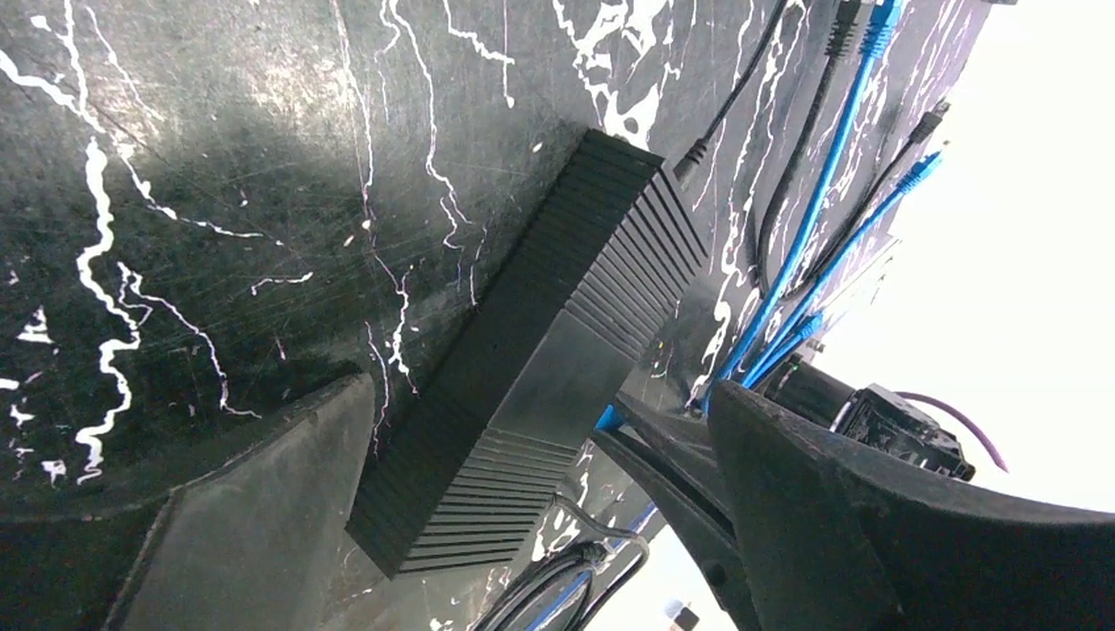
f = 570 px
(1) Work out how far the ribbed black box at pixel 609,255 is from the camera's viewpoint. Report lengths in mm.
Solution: roughly 164mm
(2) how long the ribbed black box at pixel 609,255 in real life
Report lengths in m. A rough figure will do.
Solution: roughly 0.14m
